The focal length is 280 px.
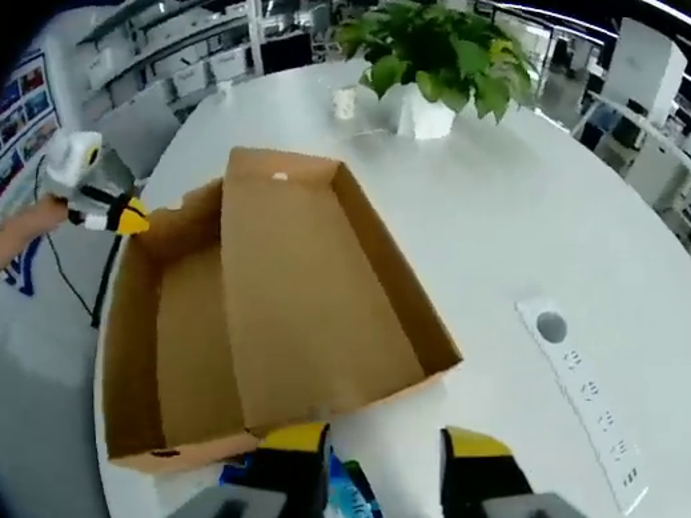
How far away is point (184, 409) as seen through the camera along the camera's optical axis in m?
0.23

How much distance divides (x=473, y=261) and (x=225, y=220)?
0.28 m

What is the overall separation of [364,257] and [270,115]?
24.95 inches

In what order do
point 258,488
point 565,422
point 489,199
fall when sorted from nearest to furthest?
point 258,488 → point 565,422 → point 489,199

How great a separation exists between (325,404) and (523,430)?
182 millimetres

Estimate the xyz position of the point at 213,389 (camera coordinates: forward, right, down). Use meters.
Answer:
(0.239, -0.138, 0.125)

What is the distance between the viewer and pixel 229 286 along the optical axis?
20.7 cm

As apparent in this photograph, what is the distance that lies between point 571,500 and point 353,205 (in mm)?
407

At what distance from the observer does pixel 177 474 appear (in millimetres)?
180

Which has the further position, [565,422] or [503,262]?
[503,262]

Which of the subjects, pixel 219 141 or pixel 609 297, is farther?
pixel 219 141

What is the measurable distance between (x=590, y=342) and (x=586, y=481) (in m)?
0.16

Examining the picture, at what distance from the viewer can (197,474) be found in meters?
0.18

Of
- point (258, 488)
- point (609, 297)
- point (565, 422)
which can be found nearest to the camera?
point (258, 488)

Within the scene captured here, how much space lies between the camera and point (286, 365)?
181mm

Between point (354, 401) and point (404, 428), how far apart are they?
0.06 metres

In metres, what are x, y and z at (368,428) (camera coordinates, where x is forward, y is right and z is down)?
(0.205, 0.016, 0.142)

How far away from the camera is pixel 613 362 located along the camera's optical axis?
0.640ft

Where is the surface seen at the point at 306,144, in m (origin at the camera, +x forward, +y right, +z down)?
(0.544, -0.084, -0.237)

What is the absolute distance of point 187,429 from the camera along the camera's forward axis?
8.33 inches

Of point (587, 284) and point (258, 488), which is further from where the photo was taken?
point (587, 284)

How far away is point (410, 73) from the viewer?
0.39 metres

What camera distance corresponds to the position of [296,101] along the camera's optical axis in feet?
2.55
